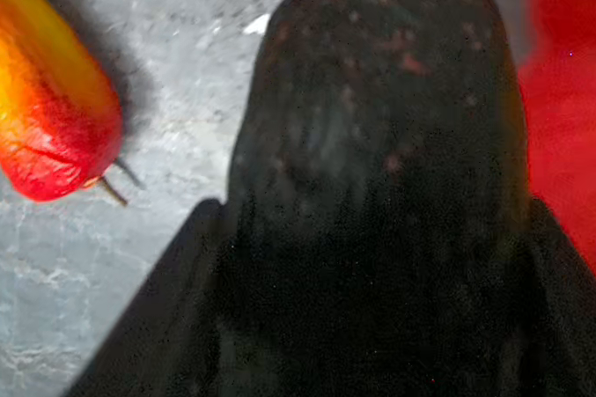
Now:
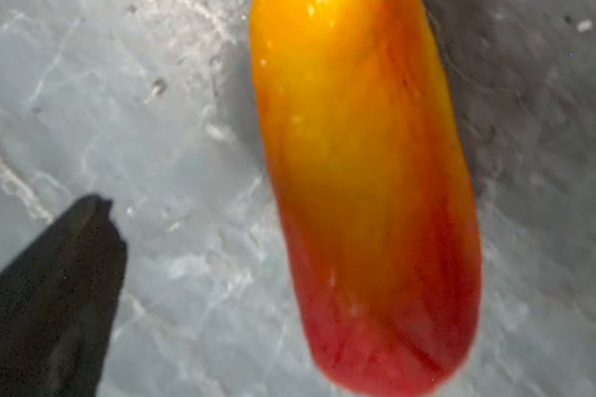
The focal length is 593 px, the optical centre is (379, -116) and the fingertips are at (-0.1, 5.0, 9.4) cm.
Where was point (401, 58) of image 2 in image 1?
out of view
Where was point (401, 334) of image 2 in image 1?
[37, 149]
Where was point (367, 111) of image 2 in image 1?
out of view
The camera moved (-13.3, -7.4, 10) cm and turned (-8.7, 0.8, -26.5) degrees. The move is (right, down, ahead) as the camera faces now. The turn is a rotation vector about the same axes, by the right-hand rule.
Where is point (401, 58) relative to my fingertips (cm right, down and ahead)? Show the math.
Match in image 1: out of view, so can't triangulate
Depth by eye ~ 9.6 cm
Right of the camera ~ 0.4 cm
Down from the camera ~ 2.6 cm
Offset = (right, down, depth) - fingertips = (0.4, 2.6, 9.6) - (-0.1, 5.0, 9.4) = (0.5, -2.4, 0.2) cm
Between the fingers? no
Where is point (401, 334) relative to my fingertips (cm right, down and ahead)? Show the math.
Match in image 1: (37, 149)
Lens distortion: small
With the camera's turn undone = (37, 149) rotated by (8.7, -0.8, 26.5) degrees = (-23, -122)
Parallax in y = -122 - 334 = -456 px
Pixels from centre = -122 - (-116) = -6 px
Depth = (focal length * move down - pixels from centre * move ahead) / parallax = (593 * (-7.4) - (-6) * 10) / (-456) = (-4388.2 - (-60)) / (-456) = -4328.2 / (-456) = 9.5 cm
Right of the camera ~ 0.4 cm
Down from the camera ~ 6.8 cm
Offset = (right, down, depth) - fingertips = (0.4, 6.8, 9.5) - (-0.1, 5.0, 9.4) = (0.5, 1.8, 0.1) cm
Between the fingers? maybe
